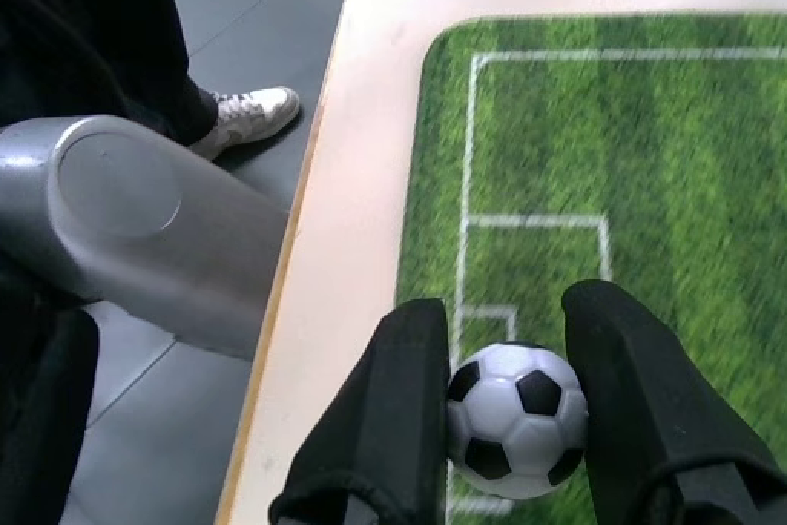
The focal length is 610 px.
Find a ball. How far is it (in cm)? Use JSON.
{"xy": [516, 418], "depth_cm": 7.8}
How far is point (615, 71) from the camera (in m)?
0.157
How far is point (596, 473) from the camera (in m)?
0.080
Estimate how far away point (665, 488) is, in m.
0.061
